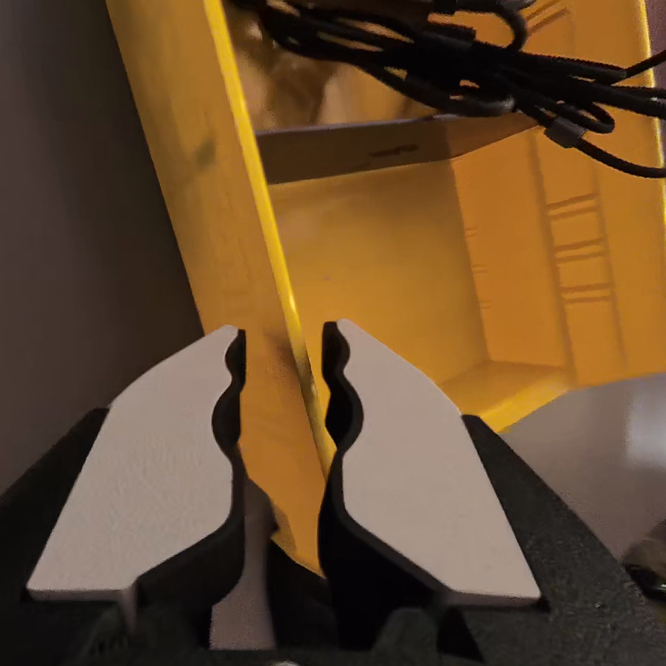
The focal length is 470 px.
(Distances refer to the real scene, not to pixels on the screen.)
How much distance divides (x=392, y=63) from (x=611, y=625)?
21.6cm

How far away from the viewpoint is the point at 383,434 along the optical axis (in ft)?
0.29

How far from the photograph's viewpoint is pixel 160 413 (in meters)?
0.09

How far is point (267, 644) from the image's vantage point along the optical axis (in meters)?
0.23

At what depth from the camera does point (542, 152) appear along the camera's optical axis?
27.0 centimetres

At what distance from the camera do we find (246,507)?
0.22 metres

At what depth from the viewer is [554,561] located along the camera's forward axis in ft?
0.22

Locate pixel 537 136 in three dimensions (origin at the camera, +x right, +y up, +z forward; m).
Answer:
(0.105, 0.101, 0.268)

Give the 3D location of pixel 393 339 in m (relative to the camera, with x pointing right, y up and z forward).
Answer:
(0.032, -0.005, 0.277)

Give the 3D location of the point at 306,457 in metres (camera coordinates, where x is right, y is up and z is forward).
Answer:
(-0.009, -0.040, 0.147)

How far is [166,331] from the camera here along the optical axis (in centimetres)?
20.4

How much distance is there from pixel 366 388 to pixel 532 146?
0.23 meters

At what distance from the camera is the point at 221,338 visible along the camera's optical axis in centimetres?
11.5

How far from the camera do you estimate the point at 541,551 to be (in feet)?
0.23

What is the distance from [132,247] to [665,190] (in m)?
0.24
